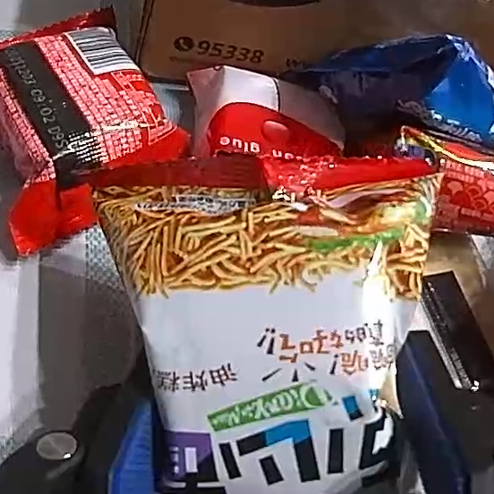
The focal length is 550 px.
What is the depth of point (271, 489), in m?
0.09
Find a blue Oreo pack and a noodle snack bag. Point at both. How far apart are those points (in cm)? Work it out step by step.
Blue Oreo pack: at (433, 80), depth ≈ 19.5 cm
Noodle snack bag: at (269, 277), depth ≈ 9.7 cm
Gap across the image ≈ 8.1 cm
Depth gap = 19.5 − 9.7 = 9.8 cm
Total distance = √(gap across the image² + depth gap²) = √(8.1² + 9.8²) = 12.7 cm
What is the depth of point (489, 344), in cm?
20.7
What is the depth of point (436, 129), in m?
0.20
